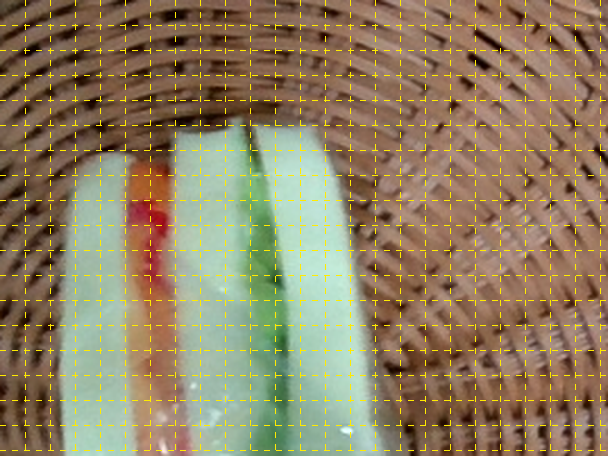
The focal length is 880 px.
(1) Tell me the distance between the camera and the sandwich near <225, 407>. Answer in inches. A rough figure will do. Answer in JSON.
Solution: {"value_in": 5}
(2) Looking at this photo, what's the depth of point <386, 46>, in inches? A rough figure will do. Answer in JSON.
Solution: {"value_in": 7}
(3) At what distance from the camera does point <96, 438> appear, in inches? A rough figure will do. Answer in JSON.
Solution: {"value_in": 5}
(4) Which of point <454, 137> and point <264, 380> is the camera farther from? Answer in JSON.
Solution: {"value": "point <454, 137>"}
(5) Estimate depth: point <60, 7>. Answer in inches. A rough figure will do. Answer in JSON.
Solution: {"value_in": 7}
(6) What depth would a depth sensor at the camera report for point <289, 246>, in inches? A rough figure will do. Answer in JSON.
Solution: {"value_in": 6}
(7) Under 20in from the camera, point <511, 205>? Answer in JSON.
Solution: {"value": true}
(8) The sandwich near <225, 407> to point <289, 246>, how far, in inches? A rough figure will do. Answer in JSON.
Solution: {"value_in": 1}
